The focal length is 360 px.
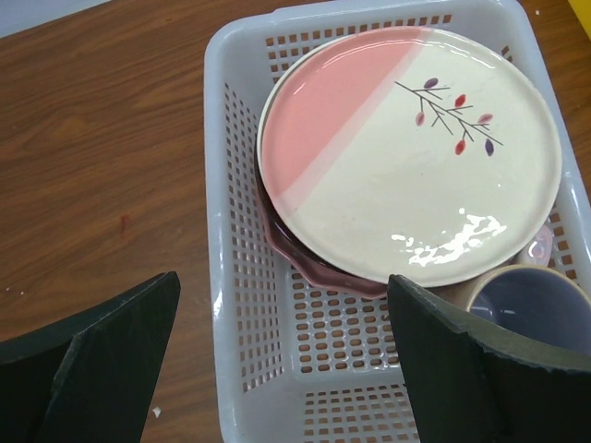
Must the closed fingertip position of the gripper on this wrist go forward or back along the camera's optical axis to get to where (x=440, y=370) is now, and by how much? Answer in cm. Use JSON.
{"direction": "back", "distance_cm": 5.4}

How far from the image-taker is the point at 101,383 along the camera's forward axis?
0.297ft

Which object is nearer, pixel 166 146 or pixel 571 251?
pixel 571 251

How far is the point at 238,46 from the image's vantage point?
0.31 m

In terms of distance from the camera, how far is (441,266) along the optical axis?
23.4cm

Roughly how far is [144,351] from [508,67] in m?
0.30

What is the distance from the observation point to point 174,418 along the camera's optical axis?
326 mm

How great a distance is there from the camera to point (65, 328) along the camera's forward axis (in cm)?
8.9

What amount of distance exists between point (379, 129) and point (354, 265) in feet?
0.35

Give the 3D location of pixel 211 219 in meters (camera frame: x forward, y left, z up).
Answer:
(0.259, 0.064, 0.004)

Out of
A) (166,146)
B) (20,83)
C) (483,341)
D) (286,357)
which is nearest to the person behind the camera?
(483,341)

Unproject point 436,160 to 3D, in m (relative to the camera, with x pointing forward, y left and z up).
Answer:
(0.258, -0.097, 0.046)

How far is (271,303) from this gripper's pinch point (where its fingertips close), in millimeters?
171

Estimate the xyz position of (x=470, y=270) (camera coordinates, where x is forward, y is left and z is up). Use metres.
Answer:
(0.230, -0.109, -0.030)

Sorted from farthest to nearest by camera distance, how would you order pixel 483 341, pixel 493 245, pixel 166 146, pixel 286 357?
pixel 166 146 > pixel 286 357 > pixel 493 245 > pixel 483 341

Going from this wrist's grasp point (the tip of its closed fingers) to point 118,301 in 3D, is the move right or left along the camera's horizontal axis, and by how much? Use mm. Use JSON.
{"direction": "left", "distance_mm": 47}

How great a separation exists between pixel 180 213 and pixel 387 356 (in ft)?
0.81

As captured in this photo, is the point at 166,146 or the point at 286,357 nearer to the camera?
the point at 286,357

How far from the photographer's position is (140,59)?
0.43m

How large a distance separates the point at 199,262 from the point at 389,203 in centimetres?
20.4

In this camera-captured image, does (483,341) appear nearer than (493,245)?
Yes

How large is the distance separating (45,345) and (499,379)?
93 millimetres

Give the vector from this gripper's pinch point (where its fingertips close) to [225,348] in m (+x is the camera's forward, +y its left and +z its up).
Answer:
(0.089, 0.042, -0.058)

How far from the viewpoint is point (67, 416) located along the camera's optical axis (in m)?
0.08

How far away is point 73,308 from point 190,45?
32.2 cm

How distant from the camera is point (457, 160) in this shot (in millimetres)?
257

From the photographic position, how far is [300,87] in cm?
28.3
